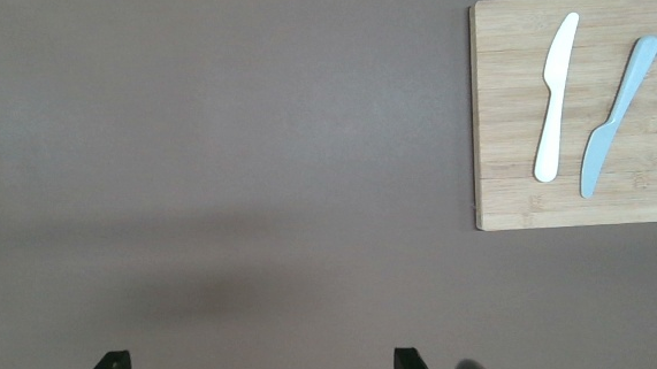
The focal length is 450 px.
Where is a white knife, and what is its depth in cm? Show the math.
Location: (558, 59)
Edge pixels: (542, 180), (564, 20)
Span in pixels = sqrt((564 - 542)^2 + (180 - 20)^2) = 162 px
True span ≈ 16.4 cm
Depth = focal length * true span / span in pixels = 450 * 16.4 / 162 = 45.6 cm
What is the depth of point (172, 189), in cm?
48.3
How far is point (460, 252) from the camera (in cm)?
48.3
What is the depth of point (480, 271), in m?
0.48
